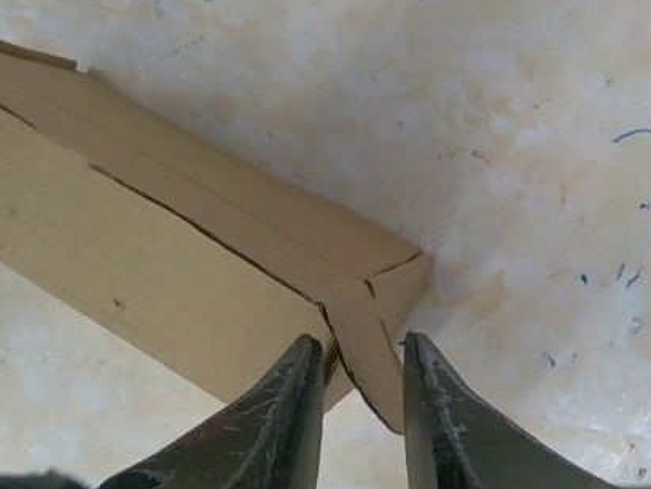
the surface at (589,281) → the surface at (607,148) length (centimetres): 5.1
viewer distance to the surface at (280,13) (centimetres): 29.4
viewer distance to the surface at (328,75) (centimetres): 28.8
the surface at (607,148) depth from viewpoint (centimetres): 25.7
